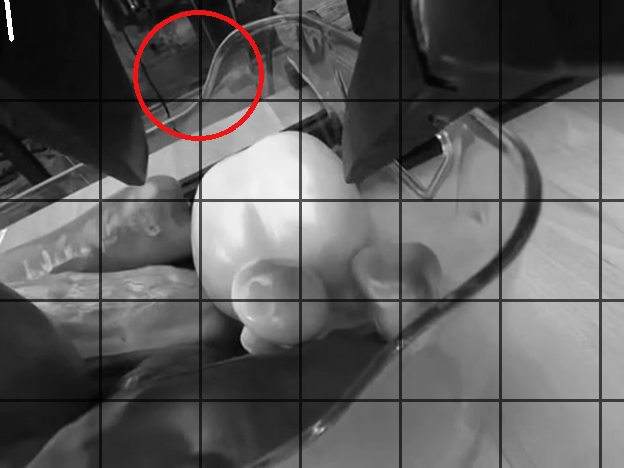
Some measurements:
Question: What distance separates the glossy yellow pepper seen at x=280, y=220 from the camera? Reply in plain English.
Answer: 142 mm, roughly.

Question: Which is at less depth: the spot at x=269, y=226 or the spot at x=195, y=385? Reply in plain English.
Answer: The spot at x=195, y=385 is nearer.

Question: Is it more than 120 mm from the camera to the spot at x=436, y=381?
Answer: Yes.

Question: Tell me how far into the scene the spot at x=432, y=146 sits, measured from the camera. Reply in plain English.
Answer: I'd say 255 mm.

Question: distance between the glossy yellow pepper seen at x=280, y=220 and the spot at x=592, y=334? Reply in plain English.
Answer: 120 mm or so.

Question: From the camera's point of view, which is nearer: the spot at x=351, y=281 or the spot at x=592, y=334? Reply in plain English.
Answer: That would be the spot at x=351, y=281.

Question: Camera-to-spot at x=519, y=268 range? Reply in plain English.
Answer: Estimated at 186 mm.

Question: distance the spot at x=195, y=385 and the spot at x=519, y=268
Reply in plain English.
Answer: It's about 150 mm.

